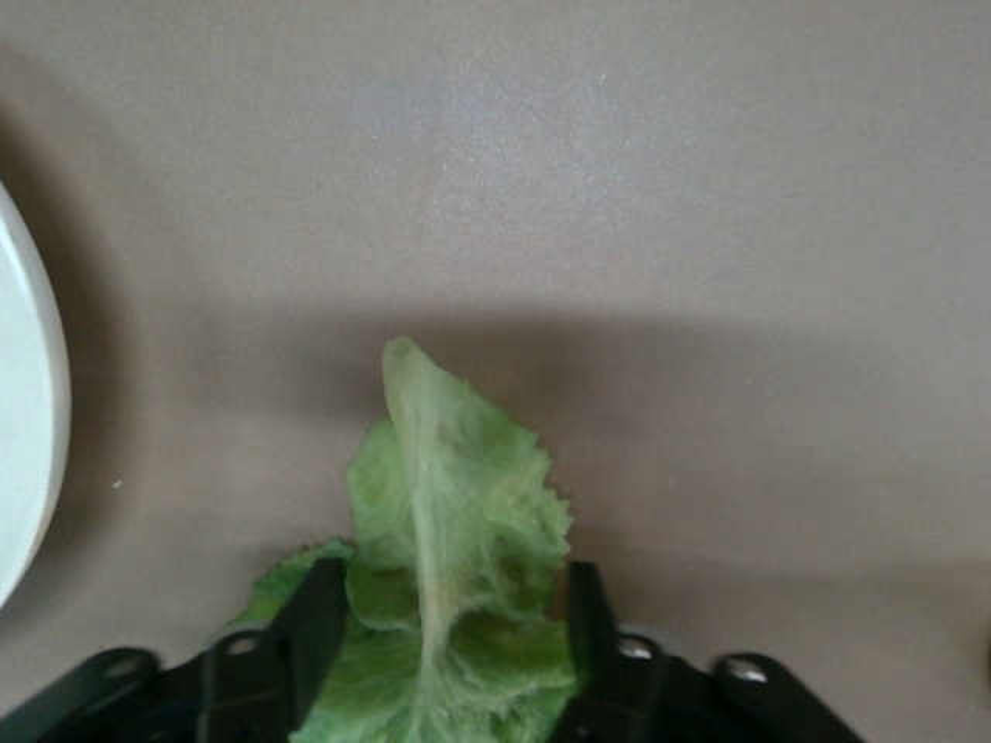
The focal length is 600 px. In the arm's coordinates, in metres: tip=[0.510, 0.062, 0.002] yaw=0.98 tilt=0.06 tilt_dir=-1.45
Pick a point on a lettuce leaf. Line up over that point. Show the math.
Lettuce leaf: at (448, 542)
Spot straight below the gripper: (459, 592)
Error right in the image ≈ -0.001 m
Error up in the image ≈ 0.022 m
Image right, in the arm's axes = (cos(yaw), sin(yaw)) = (cos(0.98), sin(0.98)) = (0.557, 0.830)
Image up, in the arm's axes = (-sin(yaw), cos(yaw)) = (-0.830, 0.557)
Move = error right × image right + error up × image up = -0.001 × (0.557, 0.830) + 0.022 × (-0.830, 0.557) = (-0.019, 0.011) m
Goal = tip + move = (0.510, 0.062) + (-0.019, 0.011) = (0.491, 0.073) m
Length of the move = √((-0.019)² + 0.011²) = 0.022 m
Already lined up (within 0.02 m)? 0.022 ≥ 0.02, so no
